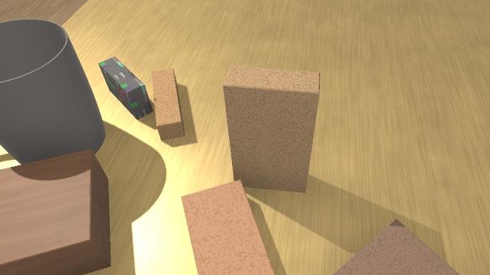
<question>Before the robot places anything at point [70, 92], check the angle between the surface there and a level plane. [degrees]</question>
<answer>89 degrees</answer>
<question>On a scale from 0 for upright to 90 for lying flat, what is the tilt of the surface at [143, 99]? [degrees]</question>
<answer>0 degrees</answer>
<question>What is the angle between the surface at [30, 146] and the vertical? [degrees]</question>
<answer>3 degrees</answer>
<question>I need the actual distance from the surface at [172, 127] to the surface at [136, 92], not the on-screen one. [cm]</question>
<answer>5.8 centimeters</answer>
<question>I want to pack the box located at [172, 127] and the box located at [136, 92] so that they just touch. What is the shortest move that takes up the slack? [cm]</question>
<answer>0.6 centimeters</answer>
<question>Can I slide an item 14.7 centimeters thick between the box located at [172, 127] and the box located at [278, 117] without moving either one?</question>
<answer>No</answer>
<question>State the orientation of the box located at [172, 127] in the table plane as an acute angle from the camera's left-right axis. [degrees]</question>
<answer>77 degrees</answer>
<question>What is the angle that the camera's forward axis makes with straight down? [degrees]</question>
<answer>42 degrees</answer>
